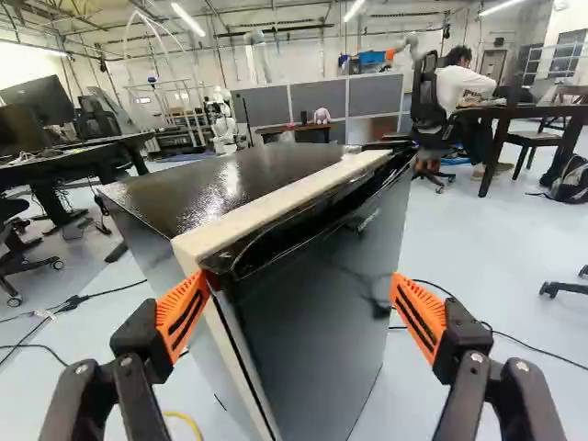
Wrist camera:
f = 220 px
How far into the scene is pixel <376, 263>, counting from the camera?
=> Estimated at 41.6cm.
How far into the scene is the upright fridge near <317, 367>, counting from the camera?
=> Estimated at 32.5cm.
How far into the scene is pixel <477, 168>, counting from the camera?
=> Estimated at 260.1cm.
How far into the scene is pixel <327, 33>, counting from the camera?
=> Estimated at 598.7cm.
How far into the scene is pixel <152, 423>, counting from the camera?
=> Estimated at 7.8cm.
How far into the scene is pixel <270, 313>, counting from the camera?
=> Estimated at 20.3cm.
